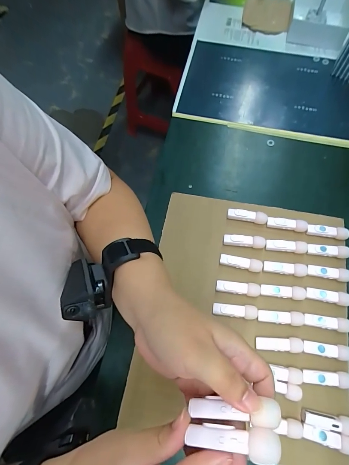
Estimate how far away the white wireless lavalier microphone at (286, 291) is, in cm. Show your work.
Opposite edges: (260, 291), (306, 293)
Actual size across the view ~ 6.7 cm
Apparent size = sqrt((306 - 260)**2 + (293 - 291)**2) = 46 px
Focal length ~ 250 px
Depth = focal length * actual size / apparent size = 250 * 6.7 / 46 = 36.4 cm
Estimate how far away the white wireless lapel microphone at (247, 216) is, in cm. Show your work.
Opposite edges: (227, 213), (267, 219)
Actual size across the view ~ 6.8 cm
Apparent size = sqrt((267 - 227)**2 + (219 - 213)**2) = 40 px
Depth = focal length * actual size / apparent size = 250 * 6.8 / 40 = 42.5 cm
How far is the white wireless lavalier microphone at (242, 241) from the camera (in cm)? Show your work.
Opposite edges: (223, 238), (266, 243)
Actual size across the view ~ 6.9 cm
Apparent size = sqrt((266 - 223)**2 + (243 - 238)**2) = 43 px
Depth = focal length * actual size / apparent size = 250 * 6.9 / 43 = 40.1 cm
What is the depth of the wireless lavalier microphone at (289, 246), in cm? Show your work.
Opposite edges: (265, 245), (307, 248)
Actual size across the view ~ 6.7 cm
Apparent size = sqrt((307 - 265)**2 + (248 - 245)**2) = 42 px
Depth = focal length * actual size / apparent size = 250 * 6.7 / 42 = 39.9 cm
